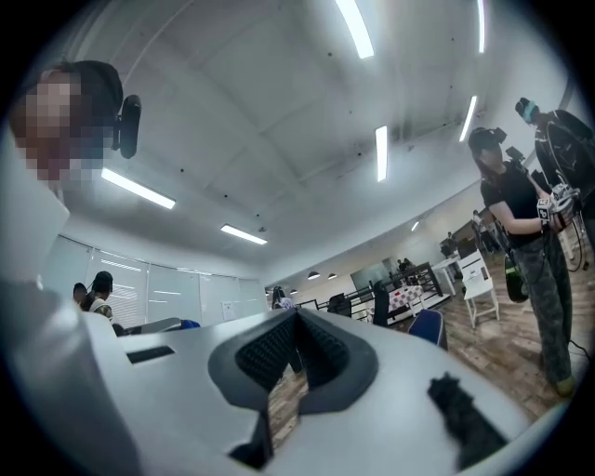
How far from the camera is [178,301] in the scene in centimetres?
208.8

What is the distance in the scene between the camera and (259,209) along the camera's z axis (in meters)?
3.58

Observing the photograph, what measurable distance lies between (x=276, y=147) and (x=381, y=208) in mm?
3032

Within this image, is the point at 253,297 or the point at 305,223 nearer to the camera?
the point at 253,297

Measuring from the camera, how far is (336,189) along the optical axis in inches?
146.10

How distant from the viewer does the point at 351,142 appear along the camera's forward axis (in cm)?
251.4

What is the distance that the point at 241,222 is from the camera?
359.4 cm

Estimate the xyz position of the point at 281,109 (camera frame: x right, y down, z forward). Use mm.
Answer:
(-301, -2085, 1759)

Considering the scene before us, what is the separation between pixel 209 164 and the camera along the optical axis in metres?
2.17

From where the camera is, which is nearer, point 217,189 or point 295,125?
point 295,125

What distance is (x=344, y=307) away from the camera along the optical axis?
219.7 cm

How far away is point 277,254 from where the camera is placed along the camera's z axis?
4598 mm

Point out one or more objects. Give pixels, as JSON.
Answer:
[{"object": "blue chair", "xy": [429, 326]}]

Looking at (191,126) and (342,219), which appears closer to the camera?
(191,126)

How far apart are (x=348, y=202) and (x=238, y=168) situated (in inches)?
121.06

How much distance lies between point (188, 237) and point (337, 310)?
3.71 m

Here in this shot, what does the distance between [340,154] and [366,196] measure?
1570mm

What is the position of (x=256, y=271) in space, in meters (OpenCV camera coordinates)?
(-1.442, 1.072, 4.412)
